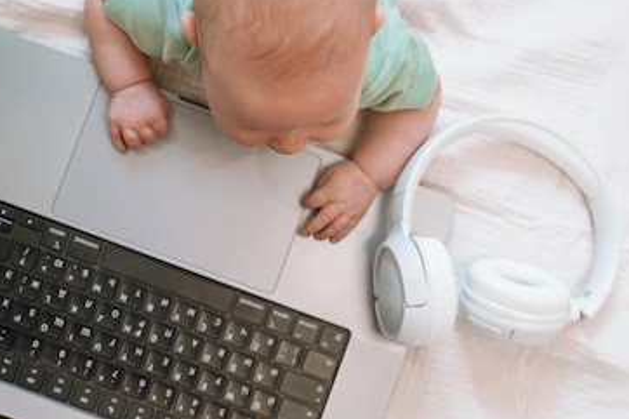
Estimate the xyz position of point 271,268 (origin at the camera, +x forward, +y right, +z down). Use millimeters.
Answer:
(786, -32, 45)

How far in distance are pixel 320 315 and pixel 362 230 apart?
7 cm

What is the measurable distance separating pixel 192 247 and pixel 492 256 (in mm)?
249

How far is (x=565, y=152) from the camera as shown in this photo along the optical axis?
2.72 feet

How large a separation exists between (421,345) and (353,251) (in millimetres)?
89

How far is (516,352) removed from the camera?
33.7 inches

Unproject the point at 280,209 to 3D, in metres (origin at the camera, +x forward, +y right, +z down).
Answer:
(0.79, -0.03, 0.00)

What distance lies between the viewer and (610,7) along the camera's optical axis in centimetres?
88

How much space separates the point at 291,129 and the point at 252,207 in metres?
0.11

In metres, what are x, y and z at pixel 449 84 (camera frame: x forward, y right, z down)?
(0.86, 0.11, -0.10)

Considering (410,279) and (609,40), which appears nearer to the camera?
(410,279)

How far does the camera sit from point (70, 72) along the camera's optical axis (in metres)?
0.79

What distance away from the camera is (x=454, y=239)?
0.85 metres

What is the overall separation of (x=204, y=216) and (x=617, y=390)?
1.22 feet

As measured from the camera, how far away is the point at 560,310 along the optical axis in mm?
789

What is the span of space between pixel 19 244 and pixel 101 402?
13cm

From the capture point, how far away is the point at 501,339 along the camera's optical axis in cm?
80

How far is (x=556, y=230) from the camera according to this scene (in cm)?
86

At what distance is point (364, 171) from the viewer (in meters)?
0.81
